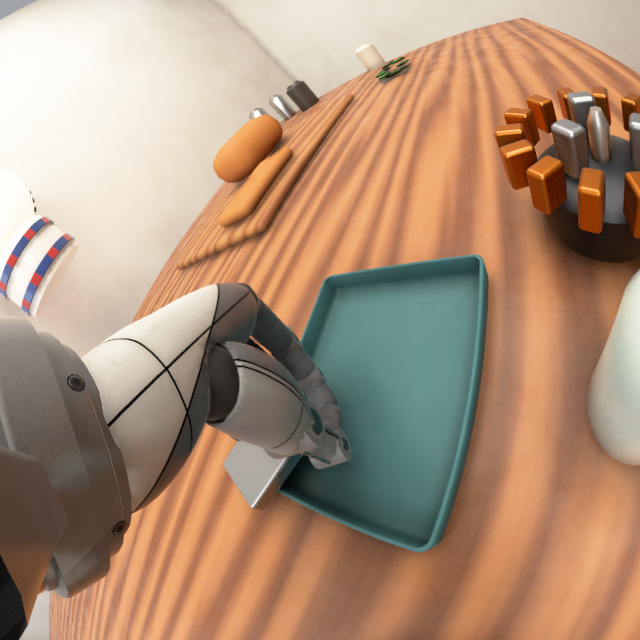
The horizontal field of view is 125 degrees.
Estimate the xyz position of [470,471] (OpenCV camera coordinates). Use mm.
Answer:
(81, 81, 129)

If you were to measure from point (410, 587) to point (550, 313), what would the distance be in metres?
0.18

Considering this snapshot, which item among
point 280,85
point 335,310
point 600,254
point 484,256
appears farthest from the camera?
point 280,85

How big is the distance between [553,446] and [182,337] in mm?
171

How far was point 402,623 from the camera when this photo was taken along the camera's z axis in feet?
0.31

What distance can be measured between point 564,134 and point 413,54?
43.78 inches

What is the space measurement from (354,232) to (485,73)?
0.46m

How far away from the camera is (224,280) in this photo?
1.566 ft

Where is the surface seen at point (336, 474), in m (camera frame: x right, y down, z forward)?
(0.011, 0.101, 0.175)

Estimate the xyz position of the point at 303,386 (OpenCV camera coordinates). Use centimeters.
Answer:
(-1.0, 4.1, 17.8)

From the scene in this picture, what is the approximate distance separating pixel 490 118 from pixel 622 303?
35.0 centimetres

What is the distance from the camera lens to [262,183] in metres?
0.52

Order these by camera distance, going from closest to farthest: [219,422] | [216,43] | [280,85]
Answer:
[219,422] < [216,43] < [280,85]

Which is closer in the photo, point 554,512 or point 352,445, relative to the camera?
point 554,512

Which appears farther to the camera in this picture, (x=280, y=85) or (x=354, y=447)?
(x=280, y=85)

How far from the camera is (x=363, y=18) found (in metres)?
1.16

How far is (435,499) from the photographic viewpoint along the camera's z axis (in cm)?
13.0

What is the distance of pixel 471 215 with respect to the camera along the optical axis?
22.0cm

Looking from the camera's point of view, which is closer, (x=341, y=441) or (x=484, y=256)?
(x=341, y=441)

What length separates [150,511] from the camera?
10.97 inches

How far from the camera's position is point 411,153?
0.33m

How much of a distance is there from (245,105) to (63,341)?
63.34 inches

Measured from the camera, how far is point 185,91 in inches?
44.42
